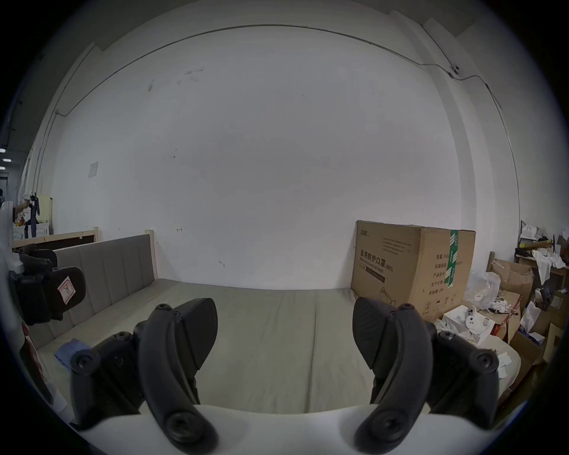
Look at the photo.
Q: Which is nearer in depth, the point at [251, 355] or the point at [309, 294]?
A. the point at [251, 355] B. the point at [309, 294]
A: A. the point at [251, 355]
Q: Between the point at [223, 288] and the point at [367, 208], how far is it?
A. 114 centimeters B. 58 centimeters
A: A. 114 centimeters
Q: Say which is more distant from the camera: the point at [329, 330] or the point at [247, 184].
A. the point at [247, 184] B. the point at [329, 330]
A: A. the point at [247, 184]
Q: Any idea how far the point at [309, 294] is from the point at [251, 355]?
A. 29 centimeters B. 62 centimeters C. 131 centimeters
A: B. 62 centimeters
